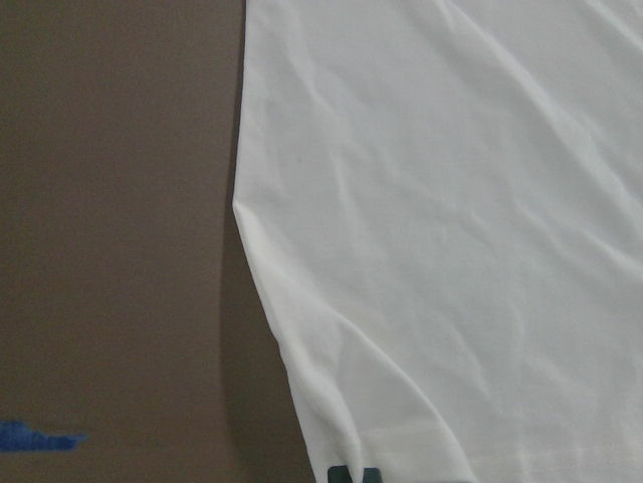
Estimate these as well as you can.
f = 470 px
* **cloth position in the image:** (442, 243)
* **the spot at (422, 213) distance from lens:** 8 inches
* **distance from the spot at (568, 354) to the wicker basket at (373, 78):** Wicker basket not visible
